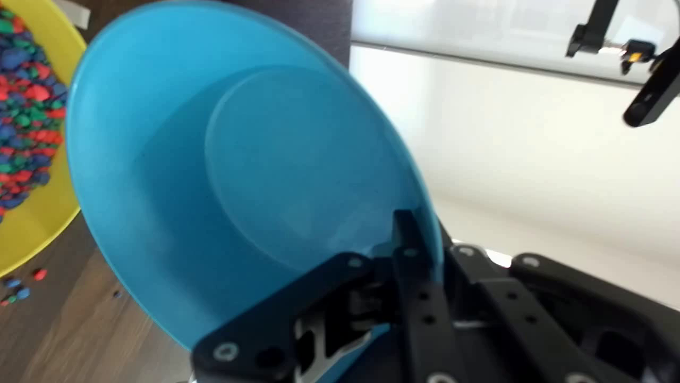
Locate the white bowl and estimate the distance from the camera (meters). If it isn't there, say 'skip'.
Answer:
skip
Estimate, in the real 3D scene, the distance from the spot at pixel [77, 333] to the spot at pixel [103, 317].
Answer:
0.025 m
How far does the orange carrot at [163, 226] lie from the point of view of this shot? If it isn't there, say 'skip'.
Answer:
skip
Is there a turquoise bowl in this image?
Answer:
yep
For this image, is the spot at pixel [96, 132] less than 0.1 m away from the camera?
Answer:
nope
